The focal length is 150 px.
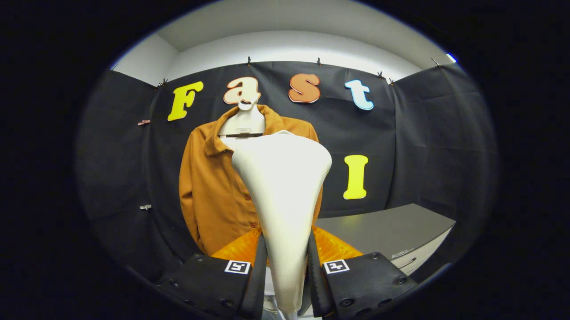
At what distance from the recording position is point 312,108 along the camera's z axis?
80.4cm

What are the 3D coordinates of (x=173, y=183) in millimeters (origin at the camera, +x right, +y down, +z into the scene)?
(-771, 133, 746)

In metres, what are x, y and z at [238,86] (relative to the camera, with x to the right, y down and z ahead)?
(-0.304, -0.562, 0.737)

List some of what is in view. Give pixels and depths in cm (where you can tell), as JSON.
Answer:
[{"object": "orange shirt", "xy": [209, 186], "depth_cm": 34.9}, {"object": "white garment steamer", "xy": [284, 195], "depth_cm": 10.9}, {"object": "drawer handle", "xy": [407, 262]}, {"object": "white hanger", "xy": [243, 124]}, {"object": "grey table", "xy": [392, 229], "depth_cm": 34.4}]

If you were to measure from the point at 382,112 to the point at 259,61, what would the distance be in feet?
3.255

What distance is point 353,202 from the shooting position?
2.888ft

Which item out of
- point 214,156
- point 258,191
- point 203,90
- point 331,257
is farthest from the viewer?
point 203,90

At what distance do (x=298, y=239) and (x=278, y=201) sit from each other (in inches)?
1.57

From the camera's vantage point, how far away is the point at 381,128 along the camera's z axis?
863mm

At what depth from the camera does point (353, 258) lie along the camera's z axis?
63 millimetres

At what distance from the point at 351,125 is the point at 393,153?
0.442 metres

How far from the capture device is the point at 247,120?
0.380 metres

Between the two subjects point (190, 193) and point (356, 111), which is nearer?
point (190, 193)

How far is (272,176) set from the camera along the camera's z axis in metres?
0.113

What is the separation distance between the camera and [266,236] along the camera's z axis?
0.107 meters

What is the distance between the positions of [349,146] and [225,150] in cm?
73.8

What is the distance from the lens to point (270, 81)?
763 mm

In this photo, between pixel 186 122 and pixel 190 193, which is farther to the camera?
pixel 186 122
